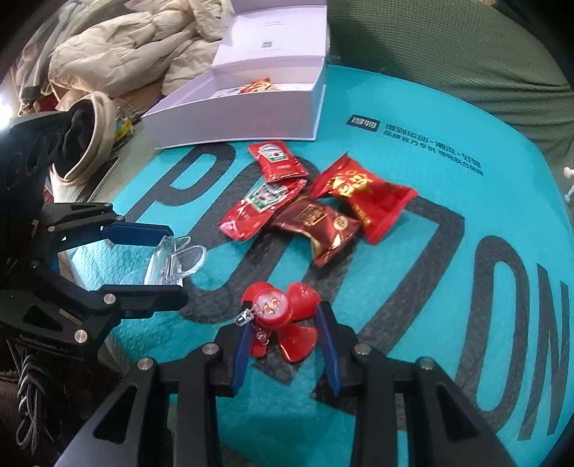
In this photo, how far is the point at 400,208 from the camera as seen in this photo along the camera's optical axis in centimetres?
14.2

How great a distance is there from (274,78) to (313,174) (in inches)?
11.50

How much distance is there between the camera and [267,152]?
0.197m

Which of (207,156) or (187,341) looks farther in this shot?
(207,156)

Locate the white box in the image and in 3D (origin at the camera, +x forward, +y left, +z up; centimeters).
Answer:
(252, 115), at (20.2, 3.5, 13.9)

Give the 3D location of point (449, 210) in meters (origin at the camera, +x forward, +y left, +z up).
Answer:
(0.156, -0.147, 0.033)

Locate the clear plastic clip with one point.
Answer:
(172,262)

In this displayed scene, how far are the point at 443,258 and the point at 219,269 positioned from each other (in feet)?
0.548

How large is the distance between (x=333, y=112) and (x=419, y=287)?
0.247 meters

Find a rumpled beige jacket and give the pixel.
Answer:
(118,46)

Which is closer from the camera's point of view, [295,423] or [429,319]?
[295,423]

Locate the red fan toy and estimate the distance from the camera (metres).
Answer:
(279, 319), 0.102 metres

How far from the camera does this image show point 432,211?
15.8 cm

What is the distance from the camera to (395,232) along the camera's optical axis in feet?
0.497

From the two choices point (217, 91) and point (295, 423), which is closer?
point (295, 423)

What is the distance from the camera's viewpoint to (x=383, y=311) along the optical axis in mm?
125

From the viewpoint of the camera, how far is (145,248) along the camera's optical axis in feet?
0.562

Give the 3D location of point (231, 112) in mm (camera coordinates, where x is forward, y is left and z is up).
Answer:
(202, 58, 145)

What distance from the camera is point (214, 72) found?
1.061 feet

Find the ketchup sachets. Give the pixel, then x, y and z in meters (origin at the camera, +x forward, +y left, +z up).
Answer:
(264, 193), at (0.172, 0.016, 0.043)

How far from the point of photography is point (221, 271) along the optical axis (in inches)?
6.01

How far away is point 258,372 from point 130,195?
9.66 inches
